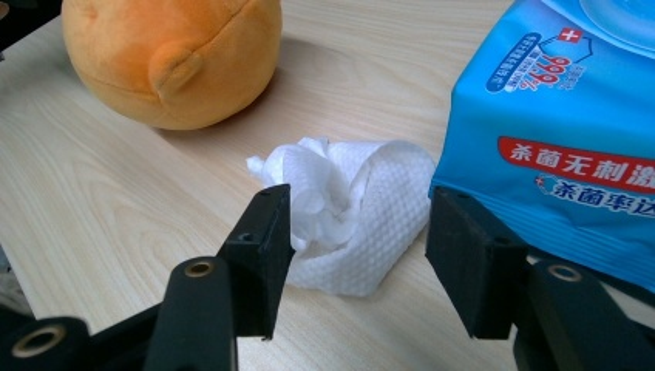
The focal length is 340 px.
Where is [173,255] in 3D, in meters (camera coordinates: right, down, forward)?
(-0.085, 0.039, 0.186)

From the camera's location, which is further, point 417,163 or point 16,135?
point 16,135

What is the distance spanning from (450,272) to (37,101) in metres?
0.437

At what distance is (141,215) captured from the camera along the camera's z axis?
212 millimetres

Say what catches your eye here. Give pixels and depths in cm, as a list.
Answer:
- pack (573, 130): 10.0 cm
- wipe (351, 211): 15.5 cm

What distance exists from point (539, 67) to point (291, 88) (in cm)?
16.8

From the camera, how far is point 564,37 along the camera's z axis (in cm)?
12.2

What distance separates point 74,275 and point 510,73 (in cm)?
24.6

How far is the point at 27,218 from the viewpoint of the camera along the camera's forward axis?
240 mm

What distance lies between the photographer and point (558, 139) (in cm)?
10.4

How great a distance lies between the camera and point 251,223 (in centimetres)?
7.9

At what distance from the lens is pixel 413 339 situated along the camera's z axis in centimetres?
13.3

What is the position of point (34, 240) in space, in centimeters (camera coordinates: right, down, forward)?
(-19.6, 3.7, 22.4)

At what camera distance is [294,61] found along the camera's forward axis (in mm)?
266

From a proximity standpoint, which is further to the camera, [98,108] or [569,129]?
[98,108]

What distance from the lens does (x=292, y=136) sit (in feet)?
0.713

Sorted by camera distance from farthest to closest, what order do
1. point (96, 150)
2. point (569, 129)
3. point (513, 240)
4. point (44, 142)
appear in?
1. point (44, 142)
2. point (96, 150)
3. point (569, 129)
4. point (513, 240)
